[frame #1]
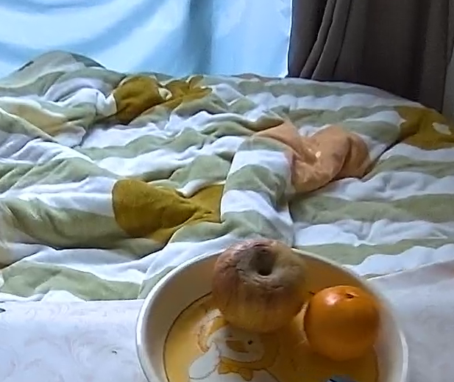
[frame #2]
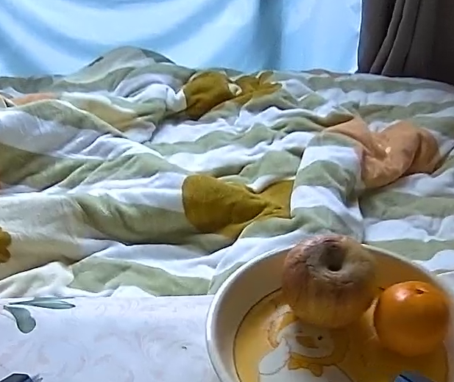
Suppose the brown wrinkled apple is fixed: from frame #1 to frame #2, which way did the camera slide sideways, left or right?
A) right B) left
B)
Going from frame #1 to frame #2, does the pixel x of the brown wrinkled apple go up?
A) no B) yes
B)
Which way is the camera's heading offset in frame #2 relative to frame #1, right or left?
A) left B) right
A)
